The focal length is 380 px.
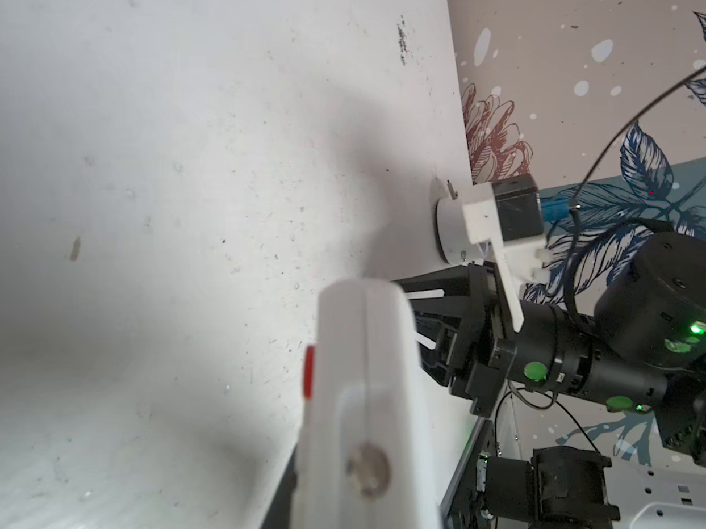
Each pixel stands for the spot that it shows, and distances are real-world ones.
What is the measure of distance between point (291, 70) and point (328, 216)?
9.9 cm

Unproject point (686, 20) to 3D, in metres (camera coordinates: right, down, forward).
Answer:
(0.513, -0.352, 0.570)

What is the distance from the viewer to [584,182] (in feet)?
2.148

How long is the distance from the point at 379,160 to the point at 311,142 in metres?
0.114

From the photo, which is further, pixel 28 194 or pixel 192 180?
pixel 192 180

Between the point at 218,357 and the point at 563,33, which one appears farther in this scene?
the point at 563,33

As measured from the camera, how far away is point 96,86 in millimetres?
147

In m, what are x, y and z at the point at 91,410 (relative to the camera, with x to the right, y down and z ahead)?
(-0.093, 0.048, 0.140)

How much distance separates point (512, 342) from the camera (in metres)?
0.248

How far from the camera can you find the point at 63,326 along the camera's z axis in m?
0.133

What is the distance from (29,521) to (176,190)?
0.391 feet

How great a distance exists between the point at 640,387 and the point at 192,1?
0.352 meters

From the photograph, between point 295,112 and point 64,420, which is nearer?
point 64,420

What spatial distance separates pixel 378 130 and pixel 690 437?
321 millimetres

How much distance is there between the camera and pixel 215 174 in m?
0.194

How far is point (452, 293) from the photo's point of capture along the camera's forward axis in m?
0.299

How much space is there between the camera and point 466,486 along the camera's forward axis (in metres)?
0.475

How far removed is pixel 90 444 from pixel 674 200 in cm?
78.2

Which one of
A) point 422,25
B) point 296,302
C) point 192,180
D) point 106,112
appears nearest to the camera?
point 106,112

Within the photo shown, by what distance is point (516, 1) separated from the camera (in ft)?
2.254

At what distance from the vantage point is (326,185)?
0.928ft

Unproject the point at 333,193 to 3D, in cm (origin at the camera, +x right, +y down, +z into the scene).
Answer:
(-1.5, -5.2, 29.0)

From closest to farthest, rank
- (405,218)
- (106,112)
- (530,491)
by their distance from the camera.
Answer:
(106,112), (405,218), (530,491)
